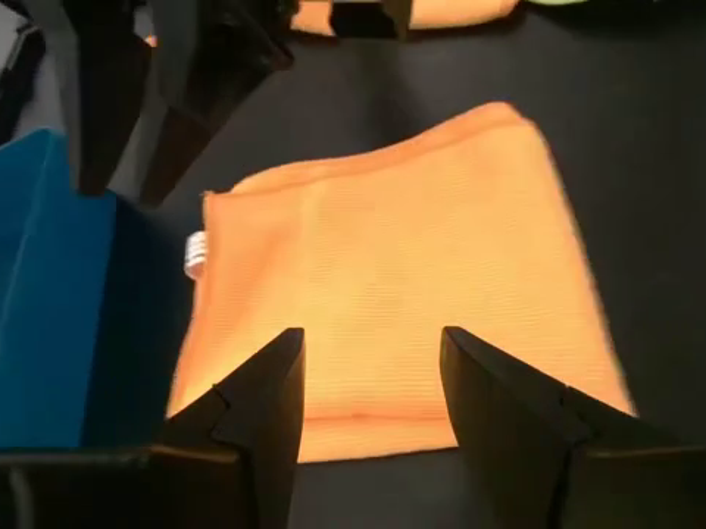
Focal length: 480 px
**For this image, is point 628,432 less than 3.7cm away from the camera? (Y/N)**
N

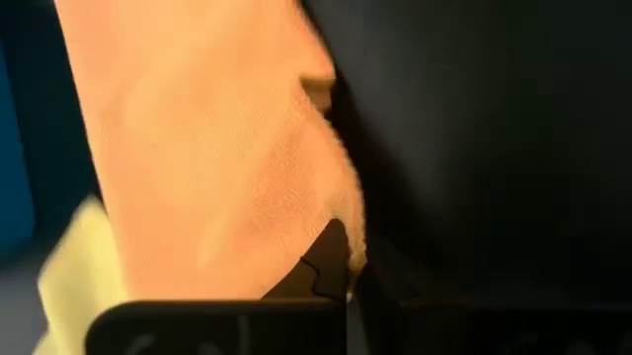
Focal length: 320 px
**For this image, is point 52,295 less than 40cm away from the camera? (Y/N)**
Y

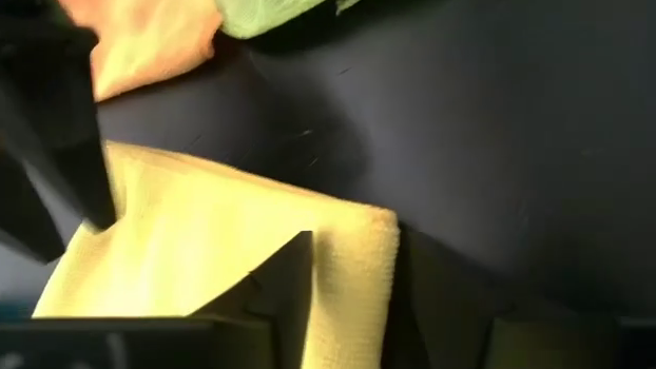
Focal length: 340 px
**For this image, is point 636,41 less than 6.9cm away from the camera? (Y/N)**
N

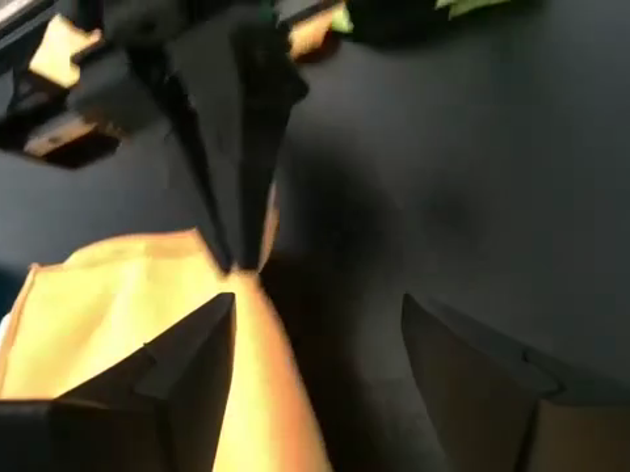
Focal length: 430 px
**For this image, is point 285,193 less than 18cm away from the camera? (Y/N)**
N

